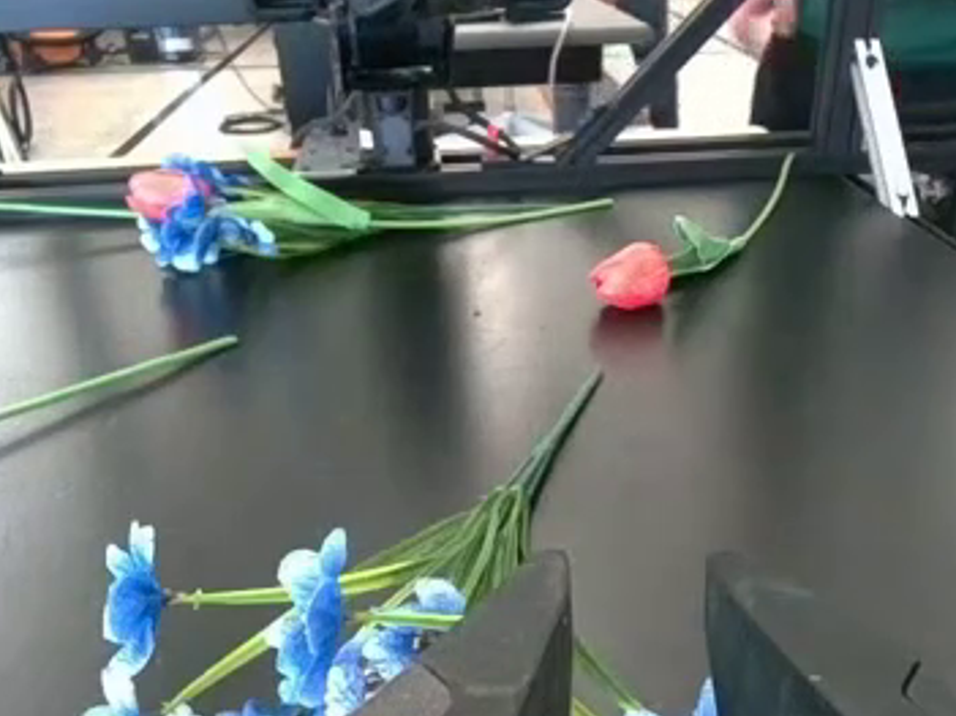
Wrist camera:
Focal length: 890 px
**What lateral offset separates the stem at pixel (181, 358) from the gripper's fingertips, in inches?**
Lining my fingers up with the stem at pixel (181, 358) takes a sideways move of 8.3 in left.

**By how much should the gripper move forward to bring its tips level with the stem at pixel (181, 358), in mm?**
Projected onto the approach axis, the distance from the fingertips to the stem at pixel (181, 358) comes to 352 mm.

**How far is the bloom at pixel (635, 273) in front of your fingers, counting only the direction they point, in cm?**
The forward offset of the bloom at pixel (635, 273) from the gripper's fingertips along the gripper's pointing direction is 40.9 cm.

